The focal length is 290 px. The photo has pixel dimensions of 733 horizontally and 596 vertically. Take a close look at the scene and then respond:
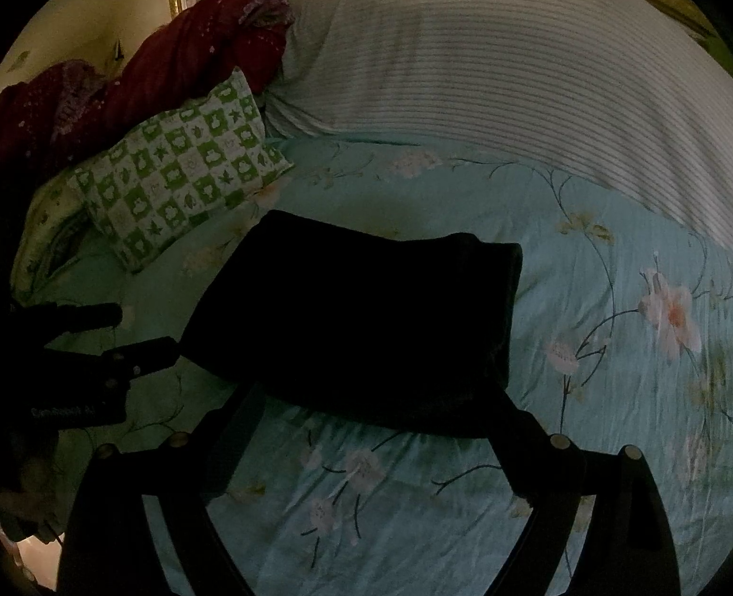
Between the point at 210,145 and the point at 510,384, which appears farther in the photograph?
the point at 210,145

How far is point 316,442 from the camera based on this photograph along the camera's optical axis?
0.17m

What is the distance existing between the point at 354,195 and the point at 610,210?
1.104 feet

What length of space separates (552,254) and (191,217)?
0.48 metres

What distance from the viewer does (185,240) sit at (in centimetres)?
37.6

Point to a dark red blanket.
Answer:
(134, 82)

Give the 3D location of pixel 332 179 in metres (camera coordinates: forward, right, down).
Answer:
(0.404, -0.051, -0.175)

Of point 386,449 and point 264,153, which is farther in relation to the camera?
point 264,153

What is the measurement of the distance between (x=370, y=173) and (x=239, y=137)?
0.22 metres

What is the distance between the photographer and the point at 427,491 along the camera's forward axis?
0.14 m

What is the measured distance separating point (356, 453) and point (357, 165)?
0.39 metres

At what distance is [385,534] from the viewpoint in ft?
0.42

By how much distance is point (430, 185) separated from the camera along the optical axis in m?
0.34

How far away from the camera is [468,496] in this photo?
0.449 ft

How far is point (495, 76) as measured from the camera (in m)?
0.28

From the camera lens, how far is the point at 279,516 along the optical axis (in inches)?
5.59

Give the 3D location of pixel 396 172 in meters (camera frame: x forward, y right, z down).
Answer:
(0.379, 0.042, -0.174)
